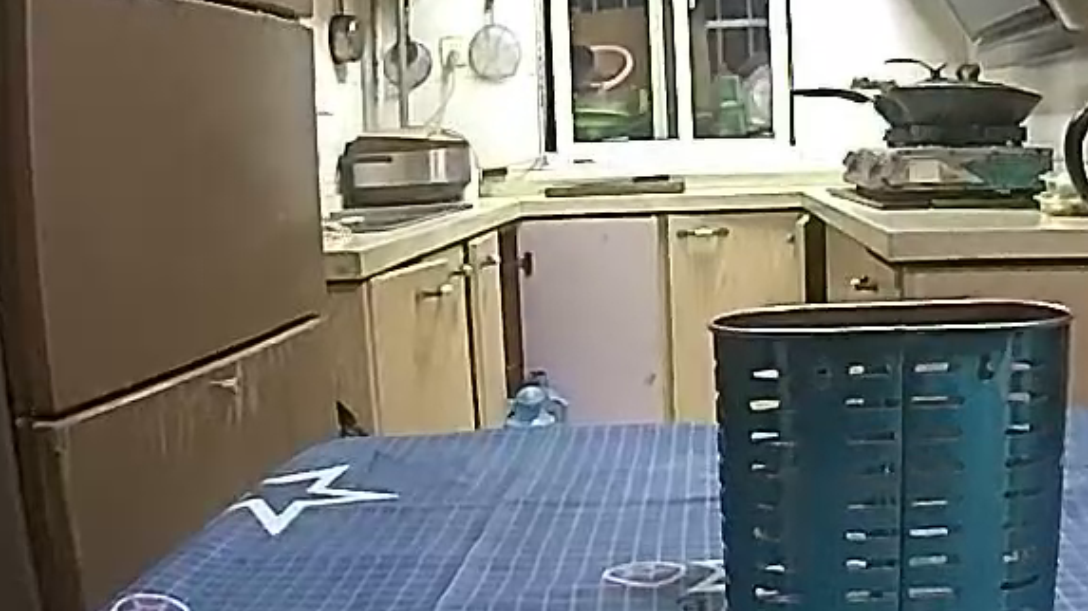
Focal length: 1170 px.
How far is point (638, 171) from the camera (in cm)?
356.6
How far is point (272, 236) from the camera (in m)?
1.197
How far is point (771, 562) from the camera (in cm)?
47.5
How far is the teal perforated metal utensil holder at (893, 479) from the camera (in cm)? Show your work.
Actual size: about 14.8 cm
Opposite edges: (717, 479), (1064, 486)
Size in pixels = sqrt((1064 - 717)^2 + (486 - 479)^2) = 347 px
Depth = focal length * actual size / size in pixels = 1170 * 14.8 / 347 = 49.9 cm
